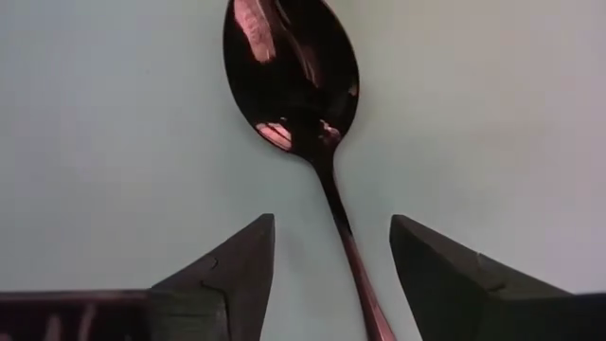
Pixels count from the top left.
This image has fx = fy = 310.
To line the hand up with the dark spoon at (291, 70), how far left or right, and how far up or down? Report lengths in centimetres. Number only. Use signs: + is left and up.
+1.5, +5.3

